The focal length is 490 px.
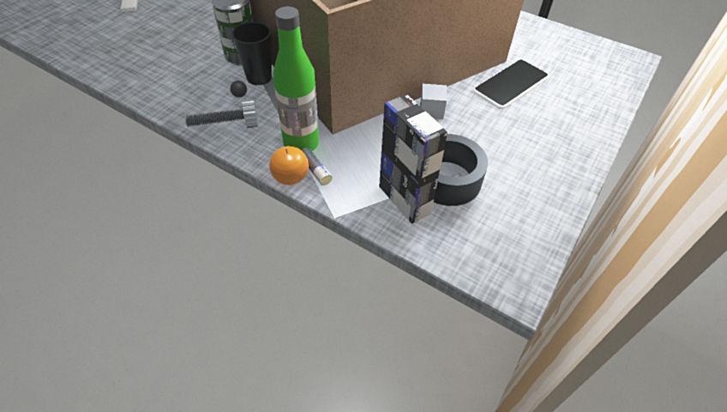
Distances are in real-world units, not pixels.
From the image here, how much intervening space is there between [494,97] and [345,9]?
350 millimetres

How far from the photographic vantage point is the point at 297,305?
1.53 metres

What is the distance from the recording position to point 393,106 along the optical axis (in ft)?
2.05

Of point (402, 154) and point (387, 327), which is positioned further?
point (387, 327)

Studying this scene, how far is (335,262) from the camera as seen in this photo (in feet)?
5.36

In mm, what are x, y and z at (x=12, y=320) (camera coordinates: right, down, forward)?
(-1066, 347, 1483)

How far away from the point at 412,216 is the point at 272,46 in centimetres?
44.2

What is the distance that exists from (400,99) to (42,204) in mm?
1658

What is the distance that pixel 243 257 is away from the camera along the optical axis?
164.1 cm

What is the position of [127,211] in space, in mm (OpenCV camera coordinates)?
(-847, 20, 1751)

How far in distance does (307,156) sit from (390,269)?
36.13 inches

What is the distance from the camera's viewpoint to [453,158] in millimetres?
785

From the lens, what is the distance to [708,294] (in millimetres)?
1585

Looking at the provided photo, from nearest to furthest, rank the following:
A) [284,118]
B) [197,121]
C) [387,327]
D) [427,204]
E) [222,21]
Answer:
[427,204], [284,118], [197,121], [222,21], [387,327]

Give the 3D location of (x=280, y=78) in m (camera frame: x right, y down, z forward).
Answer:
(-0.117, -0.180, 0.691)

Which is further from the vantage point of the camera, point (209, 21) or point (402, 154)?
point (209, 21)

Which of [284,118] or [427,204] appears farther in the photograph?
[284,118]

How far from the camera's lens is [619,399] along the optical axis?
137.1cm

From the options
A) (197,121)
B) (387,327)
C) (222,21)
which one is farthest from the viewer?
(387,327)

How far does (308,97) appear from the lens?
719 mm

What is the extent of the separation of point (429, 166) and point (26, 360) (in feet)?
4.61

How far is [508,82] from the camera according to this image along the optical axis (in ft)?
3.01

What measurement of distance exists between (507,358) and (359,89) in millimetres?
1004
